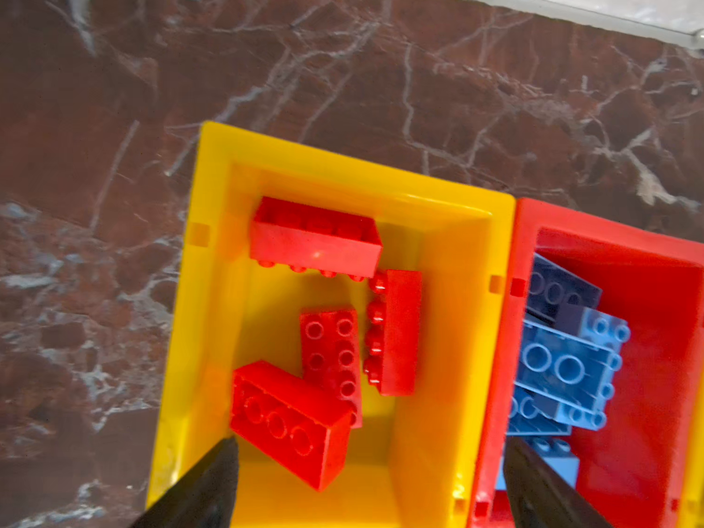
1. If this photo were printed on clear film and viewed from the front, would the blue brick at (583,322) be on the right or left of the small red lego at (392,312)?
Right
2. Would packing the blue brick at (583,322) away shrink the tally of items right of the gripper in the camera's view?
Yes
